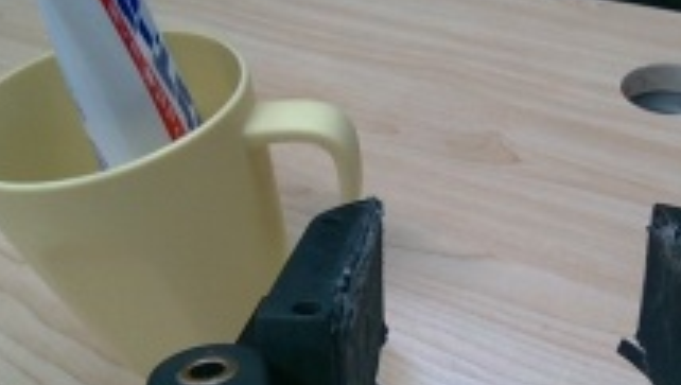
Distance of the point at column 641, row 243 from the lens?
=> About 0.265 meters
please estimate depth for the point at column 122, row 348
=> About 0.247 meters
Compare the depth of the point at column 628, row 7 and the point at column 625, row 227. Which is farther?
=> The point at column 628, row 7
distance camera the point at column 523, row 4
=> About 0.441 meters
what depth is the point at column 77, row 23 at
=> About 0.183 meters
